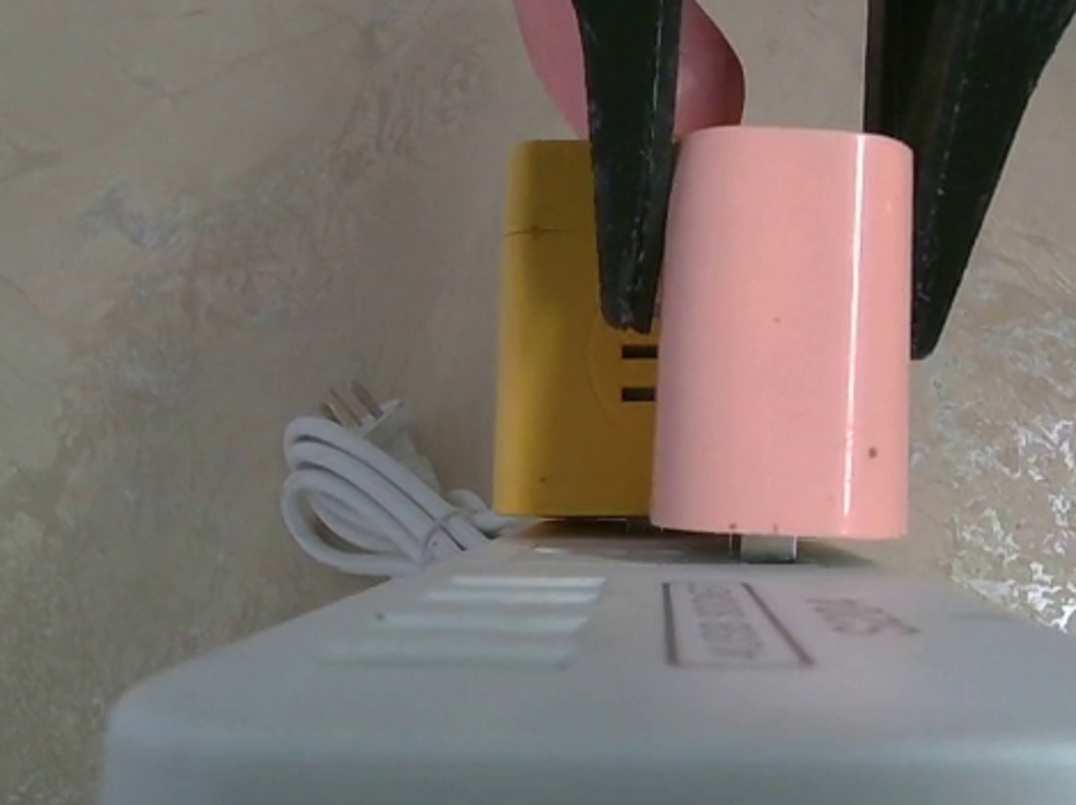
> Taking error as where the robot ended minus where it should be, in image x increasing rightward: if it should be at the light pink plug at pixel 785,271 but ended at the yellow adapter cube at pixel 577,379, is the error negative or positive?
Negative.
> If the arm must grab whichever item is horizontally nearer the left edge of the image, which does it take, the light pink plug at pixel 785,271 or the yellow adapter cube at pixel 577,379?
The yellow adapter cube.
